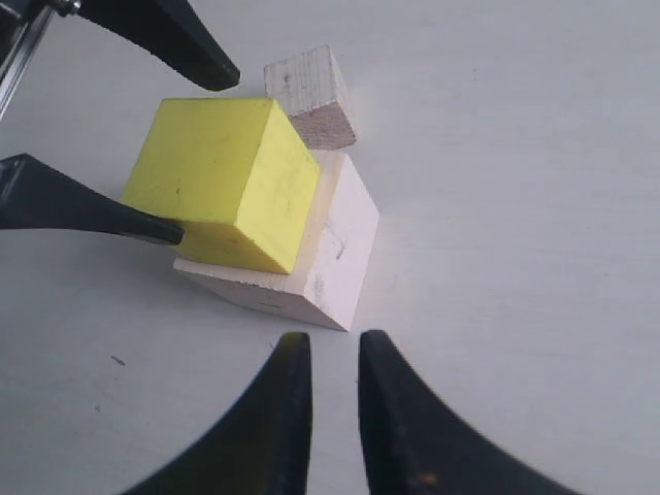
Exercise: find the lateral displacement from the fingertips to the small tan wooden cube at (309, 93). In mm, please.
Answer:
left 11
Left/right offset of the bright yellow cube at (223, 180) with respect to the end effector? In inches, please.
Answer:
left 1.7
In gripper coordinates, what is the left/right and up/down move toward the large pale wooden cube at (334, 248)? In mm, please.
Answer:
right 3 and down 31
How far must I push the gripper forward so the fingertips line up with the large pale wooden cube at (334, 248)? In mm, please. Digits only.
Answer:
150
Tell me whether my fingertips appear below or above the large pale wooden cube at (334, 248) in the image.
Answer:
Below.
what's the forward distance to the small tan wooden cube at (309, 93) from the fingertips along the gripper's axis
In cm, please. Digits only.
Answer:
24.3
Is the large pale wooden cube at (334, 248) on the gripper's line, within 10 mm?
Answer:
No.
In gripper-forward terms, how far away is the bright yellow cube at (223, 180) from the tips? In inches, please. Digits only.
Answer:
4.0
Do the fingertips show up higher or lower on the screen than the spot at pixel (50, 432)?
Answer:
Higher.
